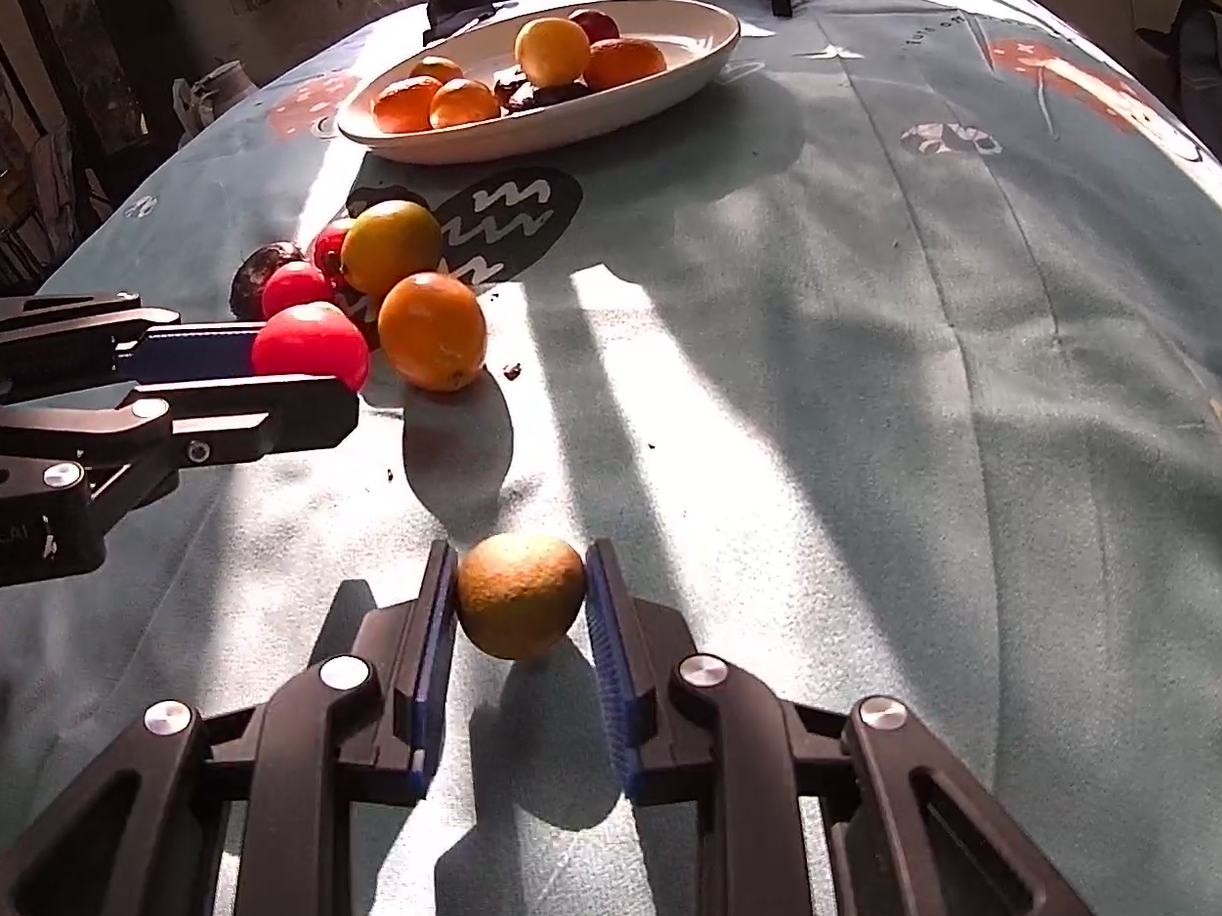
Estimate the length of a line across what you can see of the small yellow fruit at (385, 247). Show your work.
True size ≈ 4.1 cm
Edges: (342, 270), (436, 221)
Size in pixels = √((436 − 342)² + (270 − 221)²) = 106 px
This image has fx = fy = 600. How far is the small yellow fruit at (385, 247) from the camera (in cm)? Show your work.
Distance = focal length × true size / size in pixels = 600 × 4.1 / 106 = 23.2 cm
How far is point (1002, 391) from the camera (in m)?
0.129
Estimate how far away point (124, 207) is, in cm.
47.3
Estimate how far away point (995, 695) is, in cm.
8.4
